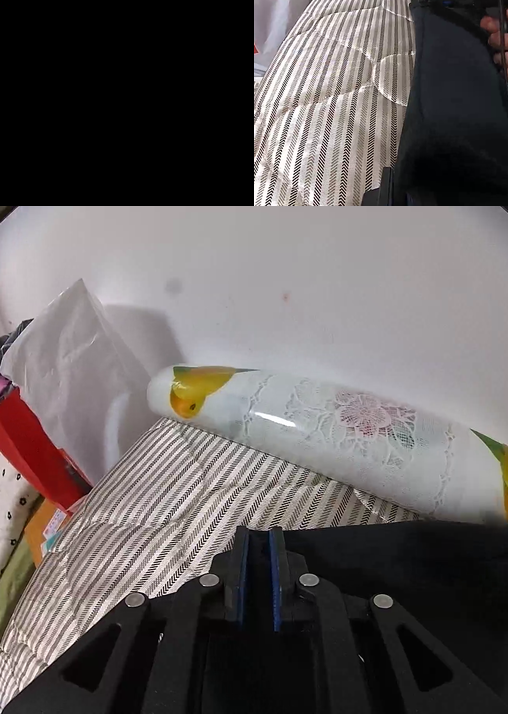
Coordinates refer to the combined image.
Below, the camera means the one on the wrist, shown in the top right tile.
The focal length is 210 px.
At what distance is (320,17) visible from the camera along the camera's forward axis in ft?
0.756

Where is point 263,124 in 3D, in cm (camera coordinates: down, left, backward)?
(1.4, 8.9, -13.5)

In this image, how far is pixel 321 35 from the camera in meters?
0.207

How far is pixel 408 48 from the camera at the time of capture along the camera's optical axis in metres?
0.210

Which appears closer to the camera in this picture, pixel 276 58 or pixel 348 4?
pixel 276 58

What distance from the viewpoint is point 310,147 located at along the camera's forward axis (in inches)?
5.09

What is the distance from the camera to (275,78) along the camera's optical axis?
16.3 centimetres

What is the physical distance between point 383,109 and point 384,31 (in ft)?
0.357

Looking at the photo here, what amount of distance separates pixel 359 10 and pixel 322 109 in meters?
0.163

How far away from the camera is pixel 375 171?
0.413 ft

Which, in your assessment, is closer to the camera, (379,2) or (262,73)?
(379,2)

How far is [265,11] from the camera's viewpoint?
0.274 metres

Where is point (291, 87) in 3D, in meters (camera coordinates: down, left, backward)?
(-0.014, 0.074, -0.159)

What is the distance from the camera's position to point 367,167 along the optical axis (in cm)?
12.7

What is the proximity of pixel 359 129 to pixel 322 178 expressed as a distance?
0.143ft

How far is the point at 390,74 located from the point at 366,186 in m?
0.101

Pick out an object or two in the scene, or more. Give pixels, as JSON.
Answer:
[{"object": "dark garment", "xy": [467, 129]}]

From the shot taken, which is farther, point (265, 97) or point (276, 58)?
point (276, 58)
